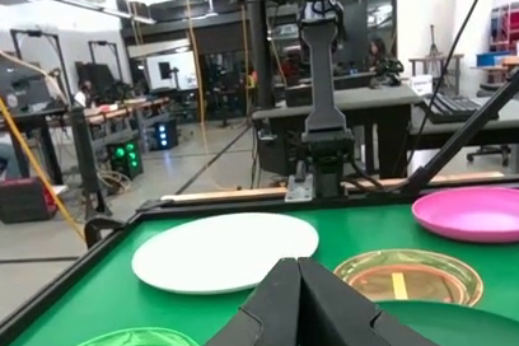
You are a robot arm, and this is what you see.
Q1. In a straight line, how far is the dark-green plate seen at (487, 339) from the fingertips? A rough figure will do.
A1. 30 centimetres

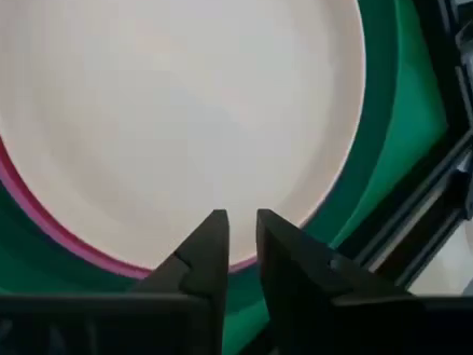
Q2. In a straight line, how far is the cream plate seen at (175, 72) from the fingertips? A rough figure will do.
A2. 8 centimetres

